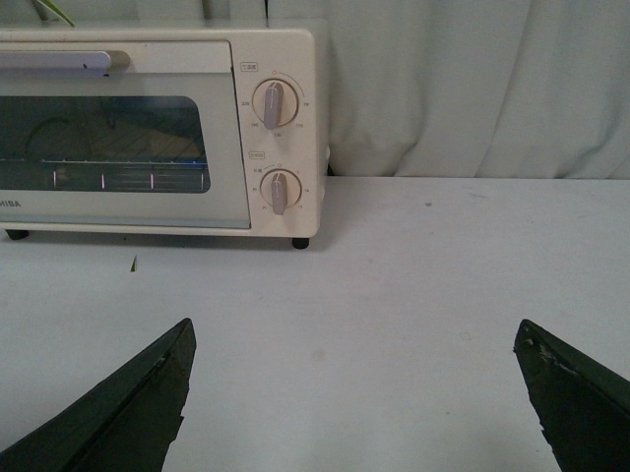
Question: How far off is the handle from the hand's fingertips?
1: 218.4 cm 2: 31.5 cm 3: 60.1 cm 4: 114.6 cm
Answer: 2

